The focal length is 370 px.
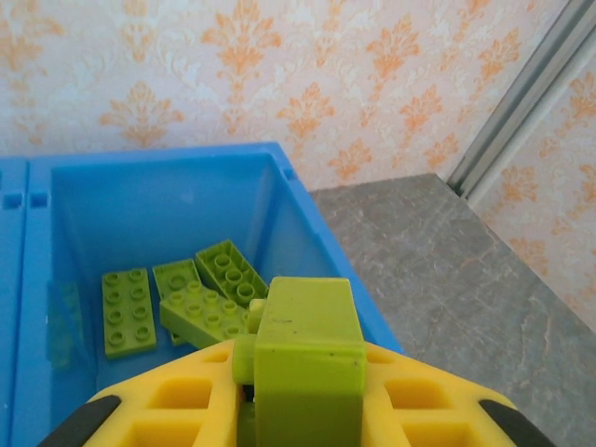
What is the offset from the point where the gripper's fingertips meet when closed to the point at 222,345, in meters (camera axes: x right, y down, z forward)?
(-0.018, -0.006, -0.008)

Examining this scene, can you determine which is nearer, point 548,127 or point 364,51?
point 364,51

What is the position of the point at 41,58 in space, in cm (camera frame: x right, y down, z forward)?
(-15.5, -10.2, 22.3)

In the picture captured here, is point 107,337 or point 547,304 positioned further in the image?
point 547,304

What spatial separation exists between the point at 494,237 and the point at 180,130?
36.9cm

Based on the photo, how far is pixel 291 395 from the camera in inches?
2.58

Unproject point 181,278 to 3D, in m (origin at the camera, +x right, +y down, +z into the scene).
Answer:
(-0.087, 0.042, 0.284)

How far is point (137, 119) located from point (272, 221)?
12.8 cm

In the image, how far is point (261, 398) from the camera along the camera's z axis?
0.216 ft

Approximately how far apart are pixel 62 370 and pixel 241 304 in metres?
0.14

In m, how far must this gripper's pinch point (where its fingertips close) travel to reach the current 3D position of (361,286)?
0.10

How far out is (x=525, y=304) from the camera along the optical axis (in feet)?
1.20

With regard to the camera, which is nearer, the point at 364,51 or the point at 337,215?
the point at 364,51

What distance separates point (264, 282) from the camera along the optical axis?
28.3 centimetres

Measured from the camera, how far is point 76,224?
229 millimetres

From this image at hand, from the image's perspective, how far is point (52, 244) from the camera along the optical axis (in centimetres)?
17.1

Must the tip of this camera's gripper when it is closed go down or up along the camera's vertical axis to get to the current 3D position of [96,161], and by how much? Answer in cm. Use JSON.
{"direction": "up", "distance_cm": 7.1}

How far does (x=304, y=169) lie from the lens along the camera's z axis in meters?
0.39

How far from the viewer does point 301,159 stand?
1.237 ft

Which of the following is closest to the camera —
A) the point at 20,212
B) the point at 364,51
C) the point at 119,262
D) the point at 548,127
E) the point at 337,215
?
the point at 20,212

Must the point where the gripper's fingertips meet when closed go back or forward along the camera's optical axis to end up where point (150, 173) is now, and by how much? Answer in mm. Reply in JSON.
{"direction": "forward", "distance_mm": 136}

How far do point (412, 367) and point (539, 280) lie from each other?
1.324 ft

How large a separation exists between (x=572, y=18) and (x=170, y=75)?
397mm

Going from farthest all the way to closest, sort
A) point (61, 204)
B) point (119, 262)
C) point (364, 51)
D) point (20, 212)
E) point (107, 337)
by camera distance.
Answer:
1. point (364, 51)
2. point (119, 262)
3. point (107, 337)
4. point (61, 204)
5. point (20, 212)

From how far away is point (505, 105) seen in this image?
0.44 meters

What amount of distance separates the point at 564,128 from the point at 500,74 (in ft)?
0.31

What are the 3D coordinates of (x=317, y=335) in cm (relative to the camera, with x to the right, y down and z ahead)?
(0.4, 2.0, 6.6)
